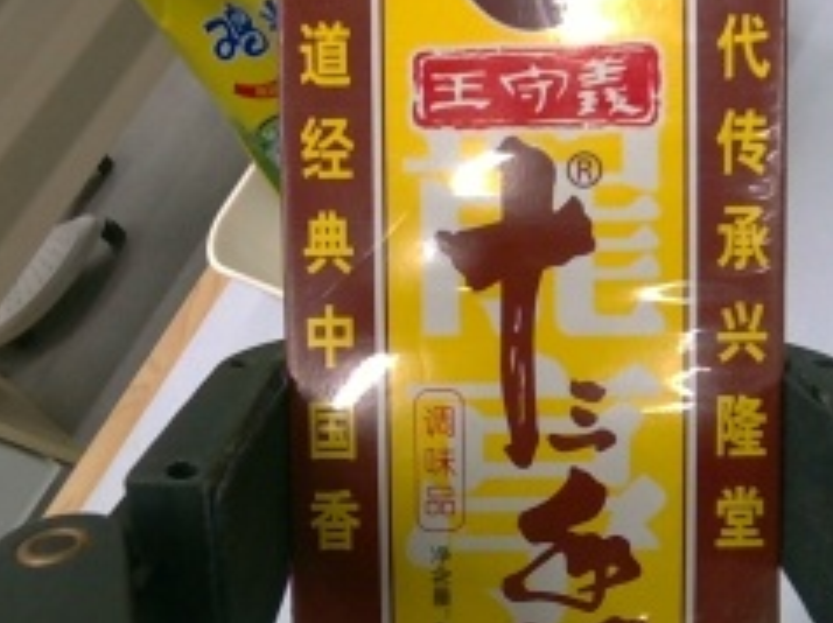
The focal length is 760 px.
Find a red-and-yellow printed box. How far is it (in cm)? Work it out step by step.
Pixel: (533, 71)
Edge pixels: (288, 302), (782, 302)
Span in pixels = 782 − 288 = 494 px
Physical span ≈ 5.2 cm
Depth = focal length × physical span / span in pixels = 760 × 5.2 / 494 = 8.0 cm
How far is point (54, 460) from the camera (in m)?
1.426
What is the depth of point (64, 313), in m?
1.830
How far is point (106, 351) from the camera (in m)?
1.666
